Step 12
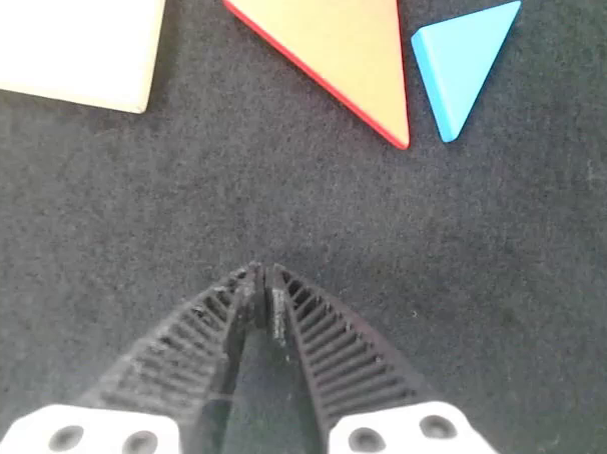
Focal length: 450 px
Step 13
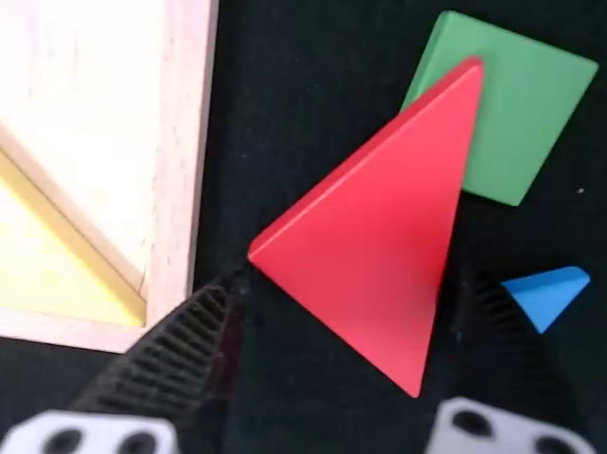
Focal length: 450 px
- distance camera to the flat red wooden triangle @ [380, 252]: 4.9 in
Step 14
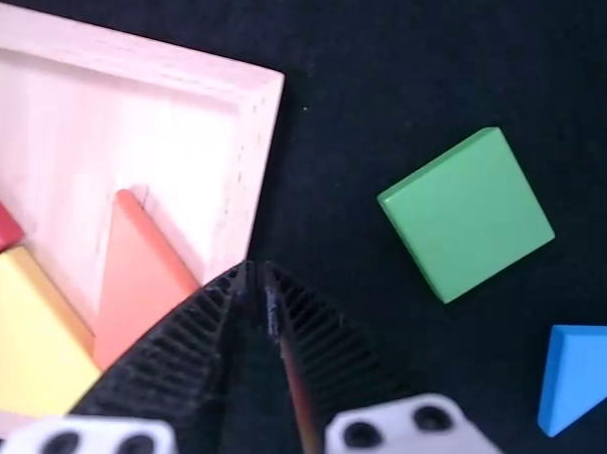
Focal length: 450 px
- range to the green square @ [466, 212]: 4.8 in
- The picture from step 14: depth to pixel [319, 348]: 3.8 in
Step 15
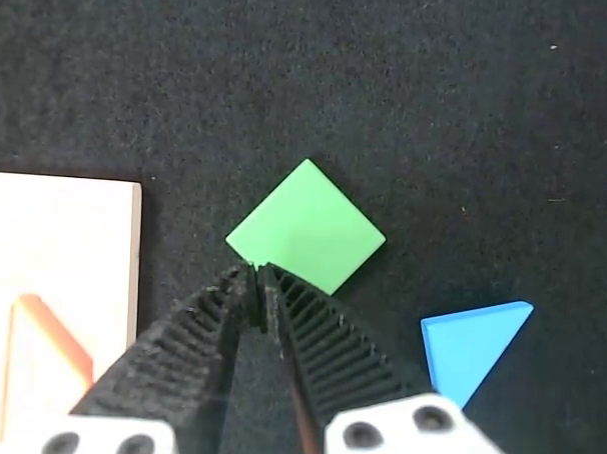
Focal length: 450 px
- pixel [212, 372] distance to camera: 3.5 in
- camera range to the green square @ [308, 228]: 5.4 in
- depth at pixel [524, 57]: 5.8 in
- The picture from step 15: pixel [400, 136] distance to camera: 5.8 in
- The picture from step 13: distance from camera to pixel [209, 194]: 4.8 in
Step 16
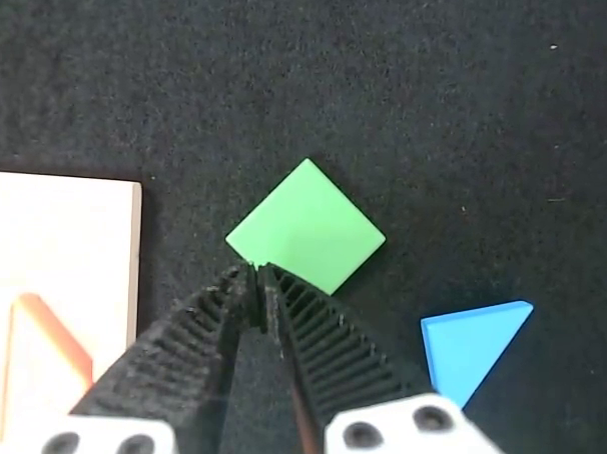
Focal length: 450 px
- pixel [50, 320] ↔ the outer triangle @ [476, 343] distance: 5.2 in
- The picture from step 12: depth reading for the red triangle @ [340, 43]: 5.5 in
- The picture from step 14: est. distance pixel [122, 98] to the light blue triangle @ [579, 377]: 5.9 in
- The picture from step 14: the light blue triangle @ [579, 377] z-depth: 5.3 in
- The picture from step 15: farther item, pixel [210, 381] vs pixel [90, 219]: pixel [90, 219]
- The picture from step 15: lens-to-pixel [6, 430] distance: 5.5 in
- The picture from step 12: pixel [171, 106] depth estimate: 5.3 in
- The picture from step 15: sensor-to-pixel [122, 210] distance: 5.5 in
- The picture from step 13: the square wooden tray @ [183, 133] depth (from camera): 4.3 in
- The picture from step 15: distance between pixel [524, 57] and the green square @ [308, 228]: 3.5 in
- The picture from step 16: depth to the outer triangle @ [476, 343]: 5.7 in
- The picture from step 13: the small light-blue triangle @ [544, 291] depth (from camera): 5.2 in
